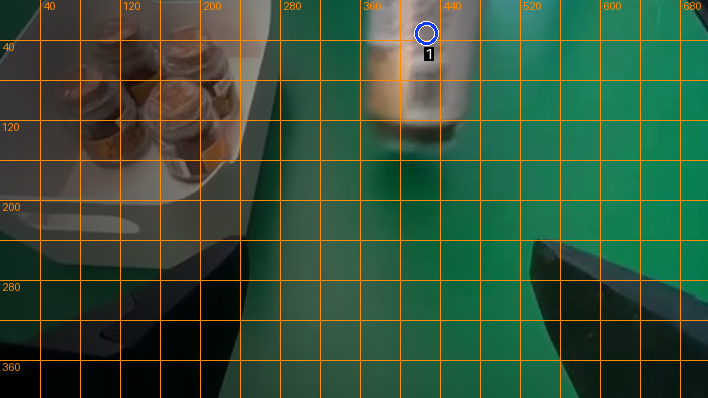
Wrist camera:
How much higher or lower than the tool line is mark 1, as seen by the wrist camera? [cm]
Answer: I'd say 4.6 centimetres up.
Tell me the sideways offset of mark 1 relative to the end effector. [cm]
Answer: It's 3.2 centimetres to the right.
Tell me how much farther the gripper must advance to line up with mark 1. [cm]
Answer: 13.4 centimetres more.
